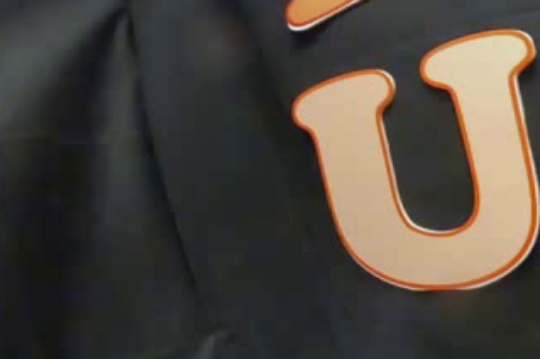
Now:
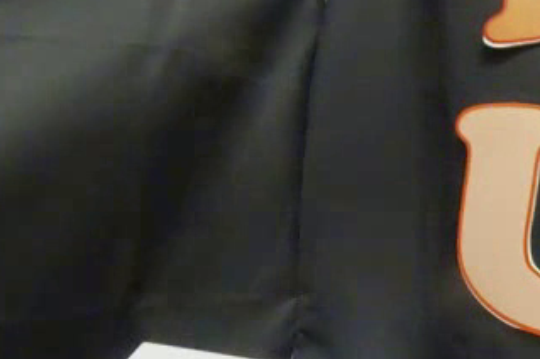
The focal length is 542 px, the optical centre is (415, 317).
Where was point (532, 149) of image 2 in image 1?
[370, 114]
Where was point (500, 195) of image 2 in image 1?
[356, 168]
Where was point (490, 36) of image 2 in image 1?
[293, 21]
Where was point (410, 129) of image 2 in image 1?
[254, 135]
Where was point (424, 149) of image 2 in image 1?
[274, 150]
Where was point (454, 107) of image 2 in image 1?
[285, 99]
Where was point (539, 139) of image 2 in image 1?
[372, 102]
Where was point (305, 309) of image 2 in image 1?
[226, 342]
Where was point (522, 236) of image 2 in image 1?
[391, 200]
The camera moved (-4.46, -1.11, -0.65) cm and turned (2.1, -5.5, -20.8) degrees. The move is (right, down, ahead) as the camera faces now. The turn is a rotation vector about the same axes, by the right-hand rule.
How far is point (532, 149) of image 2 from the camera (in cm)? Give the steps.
Match in image 1: (370, 114)
Lens distortion: too large to triangulate
Estimated depth ~ 60.8 cm
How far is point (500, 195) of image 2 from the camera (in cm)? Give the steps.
Match in image 1: (356, 168)
Lens distortion: too large to triangulate
Estimated depth ~ 64.3 cm
